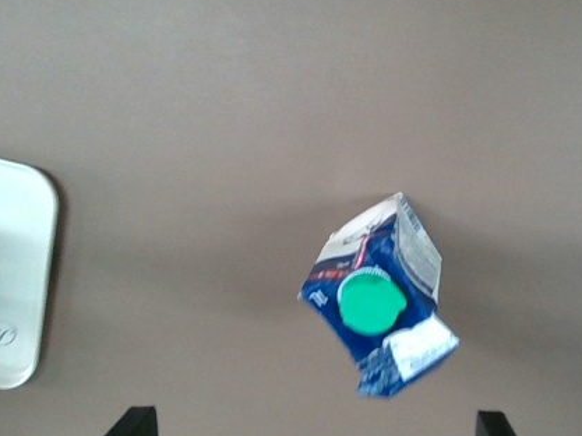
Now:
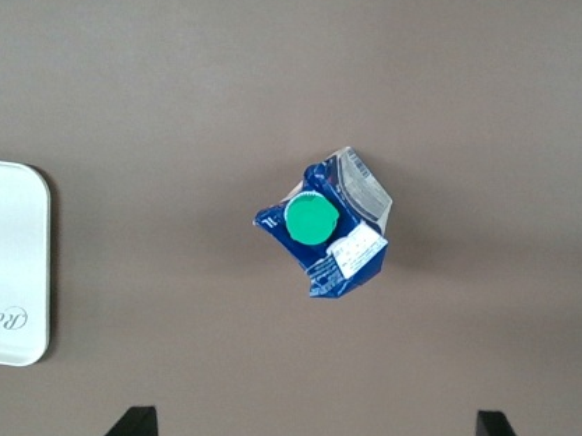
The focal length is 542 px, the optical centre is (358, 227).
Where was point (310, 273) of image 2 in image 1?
[361, 367]
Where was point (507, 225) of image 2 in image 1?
[566, 301]
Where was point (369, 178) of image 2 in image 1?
[420, 232]
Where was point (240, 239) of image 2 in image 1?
[265, 279]
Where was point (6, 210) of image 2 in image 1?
[6, 214]
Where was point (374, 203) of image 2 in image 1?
[427, 266]
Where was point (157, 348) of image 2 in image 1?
[156, 385]
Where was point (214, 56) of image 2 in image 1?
[261, 73]
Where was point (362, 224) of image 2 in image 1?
[429, 315]
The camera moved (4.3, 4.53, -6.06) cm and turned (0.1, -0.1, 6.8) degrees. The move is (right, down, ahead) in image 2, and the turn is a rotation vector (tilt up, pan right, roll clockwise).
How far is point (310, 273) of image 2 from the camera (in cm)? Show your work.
In image 1: (361, 367)
Lens distortion: small
With the camera's turn undone = (361, 367) rotated by (-0.1, 0.1, -6.8) degrees = (379, 367)
Disparity in y = 367 - 273 = 94 px
Pixels from centre = 367 - 227 = 140 px
Depth = (focal length * move down - pixels from centre * move ahead) / disparity = (542 * 4.53 - 140 * (-6.06)) / 94 = (2455.26 - (-848.4)) / 94 = 3303.66 / 94 = 35.1 cm
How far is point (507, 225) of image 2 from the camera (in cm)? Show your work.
In image 1: (566, 301)
Lens distortion: small
With the camera's turn undone = (566, 301) rotated by (-0.1, 0.1, -6.8) degrees = (574, 277)
Disparity in x = 574 - 507 = 67 px
Pixels from centre = 574 - 358 = 216 px
Depth = (focal length * move right - pixels from centre * move ahead) / disparity = (542 * 4.3 - 216 * (-6.06)) / 67 = (2330.6 - (-1308.96)) / 67 = 3639.56 / 67 = 54.3 cm
